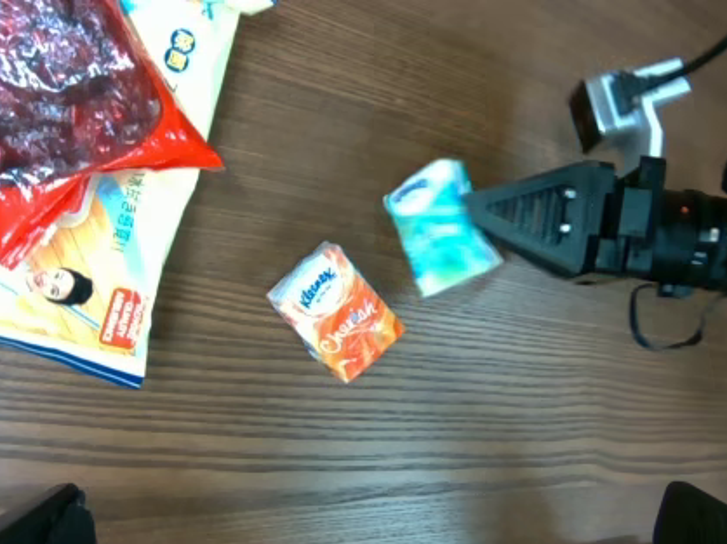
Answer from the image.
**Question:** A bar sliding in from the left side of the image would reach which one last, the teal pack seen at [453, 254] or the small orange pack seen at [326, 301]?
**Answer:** the teal pack

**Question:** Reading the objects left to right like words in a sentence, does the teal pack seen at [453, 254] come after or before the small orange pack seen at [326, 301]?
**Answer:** after

